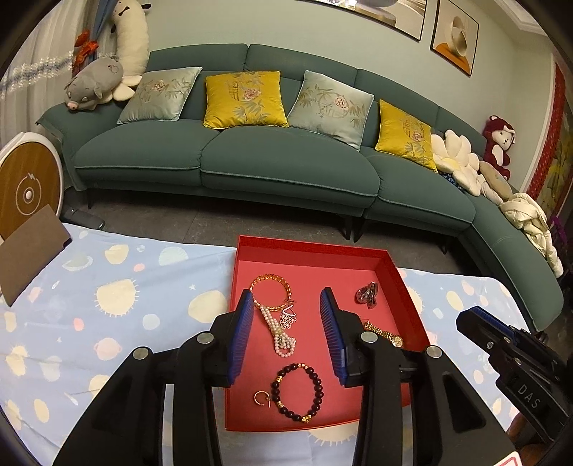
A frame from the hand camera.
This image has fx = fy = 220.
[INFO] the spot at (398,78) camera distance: 112.4 cm
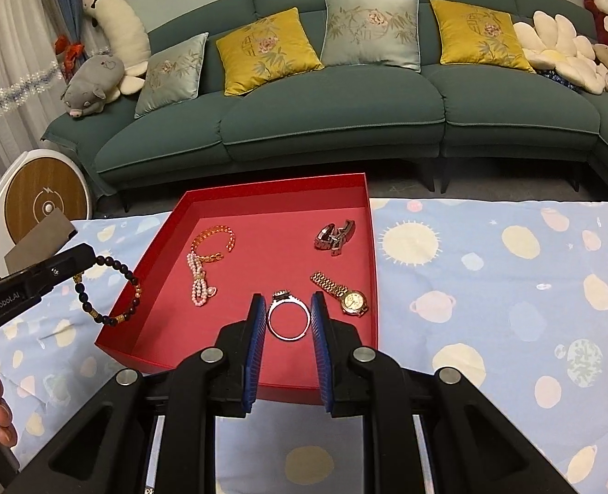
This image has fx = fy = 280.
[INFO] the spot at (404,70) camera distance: 81.9 cm
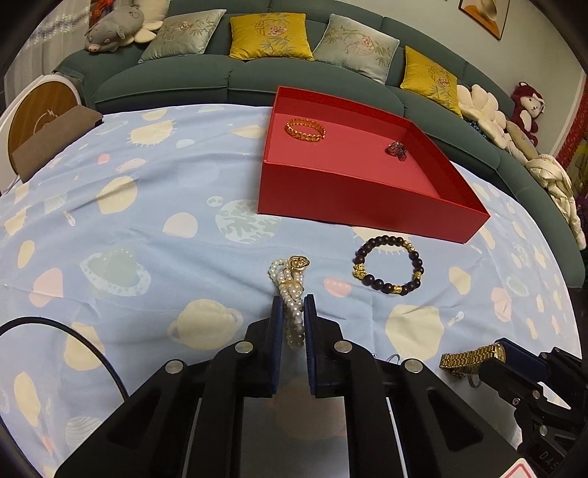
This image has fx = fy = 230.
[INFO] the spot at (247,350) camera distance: 7.5 cm
